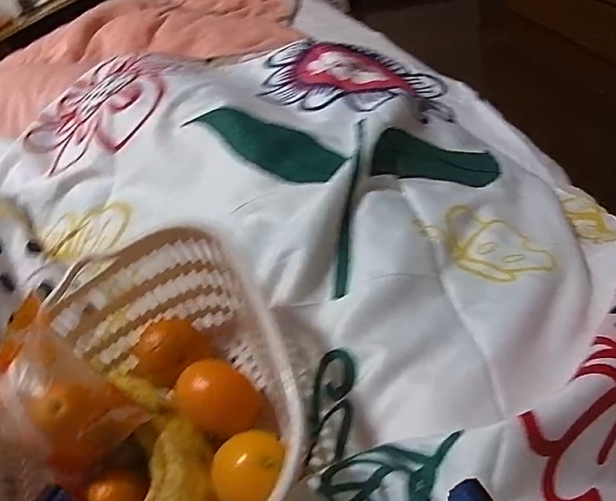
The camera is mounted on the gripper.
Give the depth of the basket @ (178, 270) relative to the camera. About 0.25 m
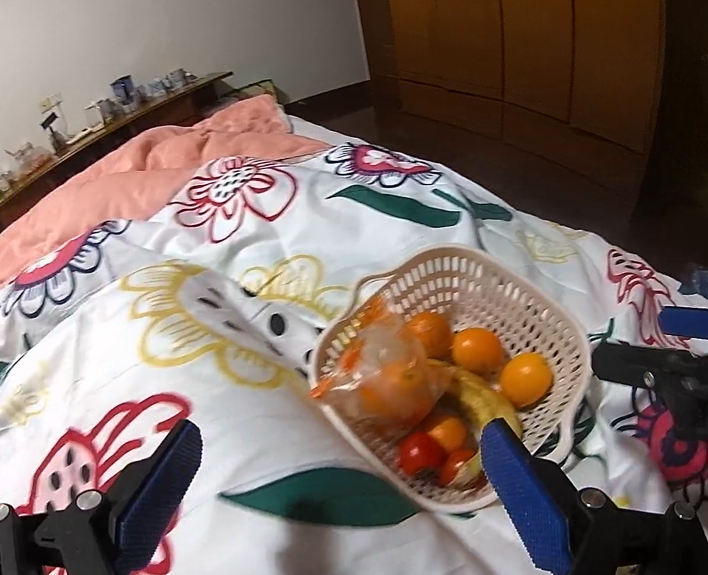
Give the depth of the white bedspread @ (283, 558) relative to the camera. About 0.11 m
